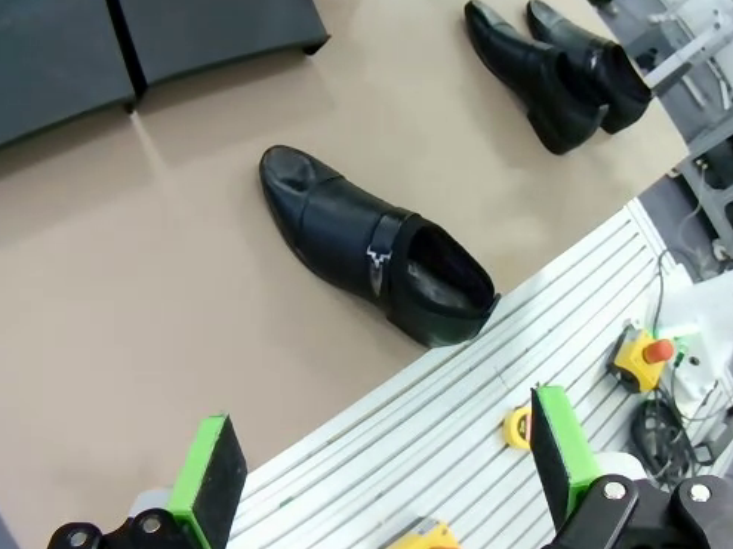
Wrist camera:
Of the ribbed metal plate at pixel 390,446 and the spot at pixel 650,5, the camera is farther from the spot at pixel 650,5.
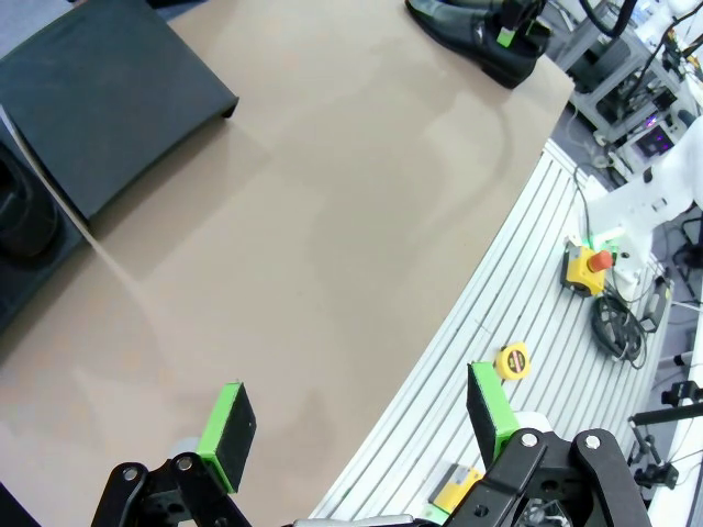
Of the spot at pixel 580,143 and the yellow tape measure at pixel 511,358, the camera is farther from the spot at pixel 580,143.
